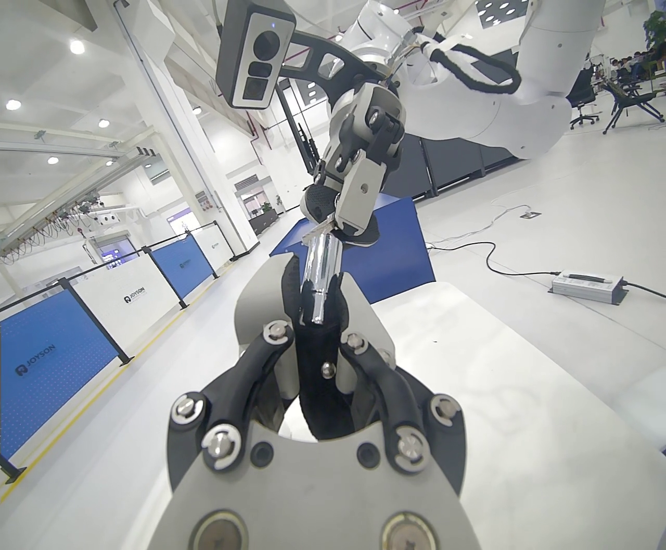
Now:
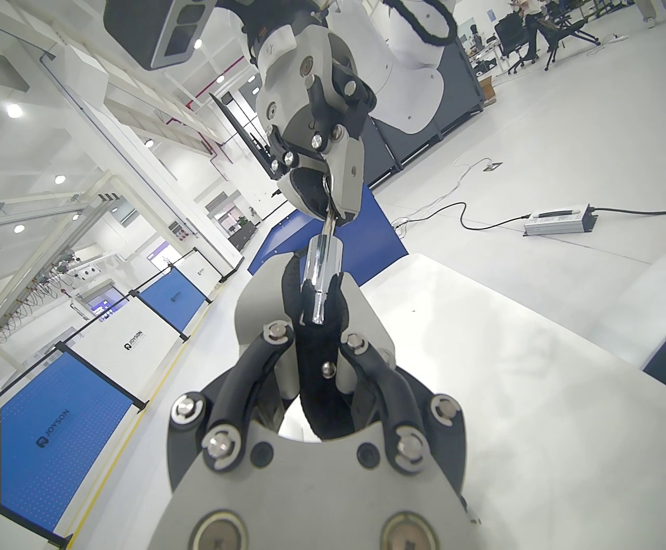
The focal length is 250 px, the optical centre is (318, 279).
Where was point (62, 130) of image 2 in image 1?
[117, 77]
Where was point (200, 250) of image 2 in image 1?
[220, 224]
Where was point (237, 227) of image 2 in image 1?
[260, 211]
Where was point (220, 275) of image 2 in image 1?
[233, 253]
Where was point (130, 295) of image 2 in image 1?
[142, 250]
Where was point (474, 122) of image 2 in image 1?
[520, 167]
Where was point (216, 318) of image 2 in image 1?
[218, 294]
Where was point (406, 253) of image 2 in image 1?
[433, 279]
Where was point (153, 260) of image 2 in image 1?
[172, 223]
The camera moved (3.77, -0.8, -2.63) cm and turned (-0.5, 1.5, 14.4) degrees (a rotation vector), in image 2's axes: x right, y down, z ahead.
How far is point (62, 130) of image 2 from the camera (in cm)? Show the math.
Match in image 1: (117, 77)
Lens distortion: too large to triangulate
Depth by eye ≈ 425.6 cm
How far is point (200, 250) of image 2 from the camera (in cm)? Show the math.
Match in image 1: (220, 224)
Lens distortion: small
With the camera's turn undone = (220, 224) rotated by (0.5, -1.5, -14.4) degrees = (201, 248)
Parallax in y = 248 − 250 = -2 px, too small to triangulate
Depth by eye ≈ 607.5 cm
